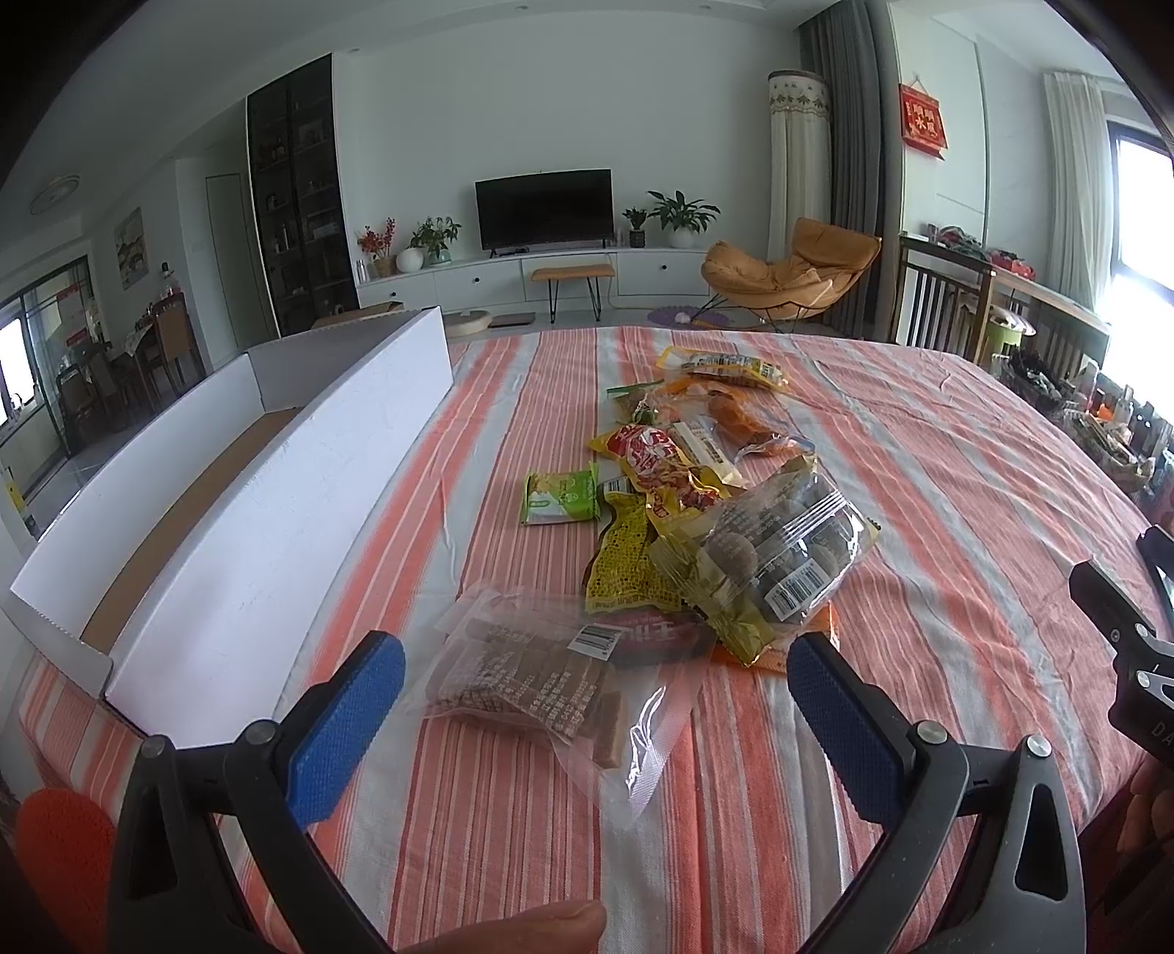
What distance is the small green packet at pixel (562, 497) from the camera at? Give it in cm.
31.5 centimetres
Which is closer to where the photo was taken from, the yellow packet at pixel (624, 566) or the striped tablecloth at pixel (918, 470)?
the yellow packet
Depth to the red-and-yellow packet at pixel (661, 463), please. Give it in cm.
30.8 centimetres
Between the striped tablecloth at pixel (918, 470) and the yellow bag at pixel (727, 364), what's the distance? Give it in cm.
23.4 centimetres
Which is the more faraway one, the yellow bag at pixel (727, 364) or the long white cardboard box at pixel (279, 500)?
the yellow bag
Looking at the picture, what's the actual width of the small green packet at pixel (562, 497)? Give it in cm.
5.2 centimetres
